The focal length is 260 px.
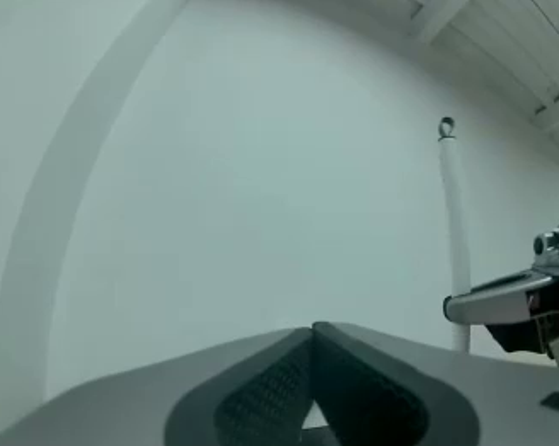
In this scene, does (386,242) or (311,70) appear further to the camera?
(311,70)

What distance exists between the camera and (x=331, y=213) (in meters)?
0.808

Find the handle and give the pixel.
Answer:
[455,222]

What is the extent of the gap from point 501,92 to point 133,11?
3215 millimetres

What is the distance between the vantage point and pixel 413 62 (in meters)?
1.377

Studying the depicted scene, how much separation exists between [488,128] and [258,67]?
5.807ft

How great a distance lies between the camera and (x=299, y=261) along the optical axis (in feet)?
2.379

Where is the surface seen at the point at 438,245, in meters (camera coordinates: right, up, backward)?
(0.641, -0.105, -0.923)

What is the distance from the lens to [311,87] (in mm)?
973

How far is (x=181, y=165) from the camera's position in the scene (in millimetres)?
704

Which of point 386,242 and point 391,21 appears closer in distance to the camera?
point 386,242

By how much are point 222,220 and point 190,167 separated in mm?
179

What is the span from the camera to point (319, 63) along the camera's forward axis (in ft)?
3.447

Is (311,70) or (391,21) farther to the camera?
(391,21)

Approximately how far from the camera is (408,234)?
34.98 inches

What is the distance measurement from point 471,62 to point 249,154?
2452 mm

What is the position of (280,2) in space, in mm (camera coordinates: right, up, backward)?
(-32, 1220, -1139)

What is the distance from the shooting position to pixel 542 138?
2.005 m
